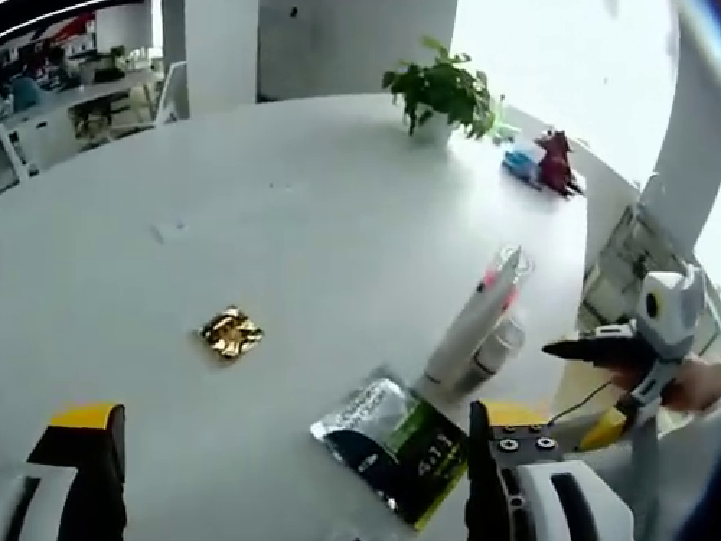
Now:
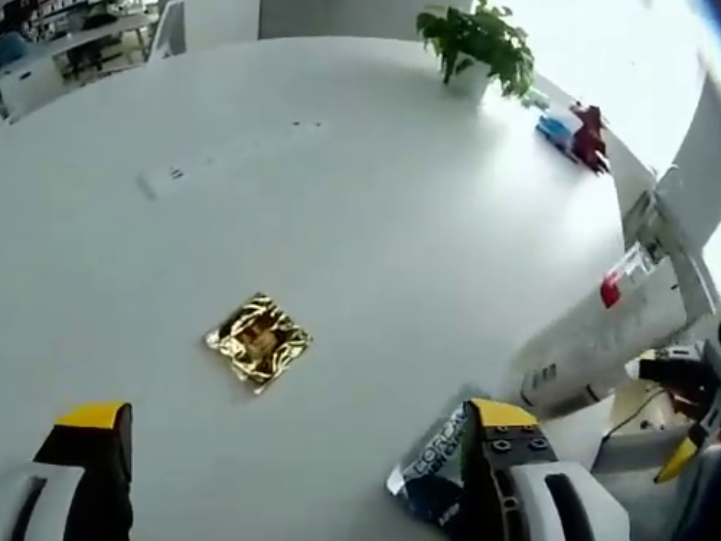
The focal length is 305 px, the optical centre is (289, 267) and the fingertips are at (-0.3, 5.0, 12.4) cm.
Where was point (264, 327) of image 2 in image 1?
[234, 326]
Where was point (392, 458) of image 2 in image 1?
[317, 413]
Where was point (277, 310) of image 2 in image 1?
[243, 316]
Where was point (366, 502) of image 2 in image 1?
[296, 445]
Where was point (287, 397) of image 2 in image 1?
[247, 370]
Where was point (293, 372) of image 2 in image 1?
[252, 354]
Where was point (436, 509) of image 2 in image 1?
[355, 458]
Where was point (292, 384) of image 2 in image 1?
[251, 361]
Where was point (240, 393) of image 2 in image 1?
[215, 365]
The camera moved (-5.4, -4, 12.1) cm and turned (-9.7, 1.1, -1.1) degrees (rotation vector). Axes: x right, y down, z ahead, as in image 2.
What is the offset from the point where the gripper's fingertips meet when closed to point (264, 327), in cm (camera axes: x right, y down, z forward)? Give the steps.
Match in image 1: (234, 326)
Lens distortion: small
Without the rotation = (234, 326) rotated by (9.7, -1.1, 1.1) degrees = (228, 273)
Shift in y = 273 - 327 = -54 px
Pixels from centre = 273 - 267 = 6 px
Depth = (focal length * move down - pixels from centre * move ahead) / shift = (305 * (-4) - 6 * 12.1) / (-54) = (-1220 - 72.6) / (-54) = -1292.6 / (-54) = 23.9 cm
Right of the camera = (x - centre x) * depth / focal length = (264 - 289) * 23.9 / 305 = -2.0 cm
Down from the camera = (y - centre y) * depth / focal length = (327 - 267) * 23.9 / 305 = 4.7 cm
Offset = (right, down, depth) - fingertips = (-2.0, 4.7, 23.9) - (-0.3, 5.0, 12.4) = (-1.7, -0.3, 11.5) cm
Would the fingertips close on that exact spot? no
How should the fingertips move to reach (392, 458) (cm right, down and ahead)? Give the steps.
Match in image 1: (317, 413)
Lens distortion: too large to triangulate
Depth by eye: about 18.2 cm
Right of the camera: about 7.6 cm
Down from the camera: about 13.9 cm
Offset = (right, down, depth) - fingertips = (7.6, 13.9, 18.2) - (-0.3, 5.0, 12.4) = (7.9, 8.9, 5.8) cm
Would the fingertips close on that exact spot? no
